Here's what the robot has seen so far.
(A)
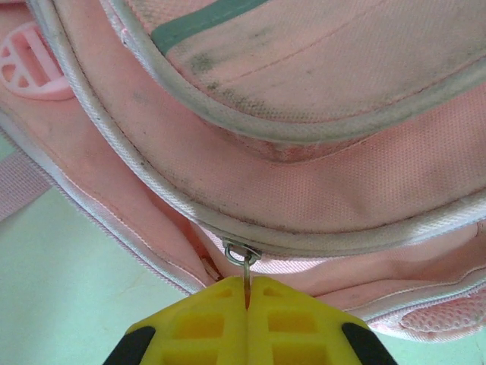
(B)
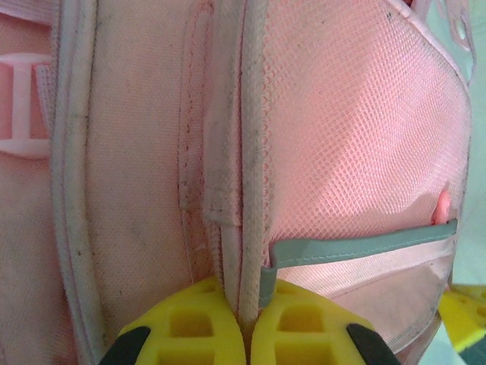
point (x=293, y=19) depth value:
8 centimeters
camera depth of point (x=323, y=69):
9 centimeters
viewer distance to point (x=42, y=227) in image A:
16 centimeters
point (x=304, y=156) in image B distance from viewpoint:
9 centimeters
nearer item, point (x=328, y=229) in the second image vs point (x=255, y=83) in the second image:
point (x=255, y=83) in the second image
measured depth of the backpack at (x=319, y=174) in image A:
10 centimeters
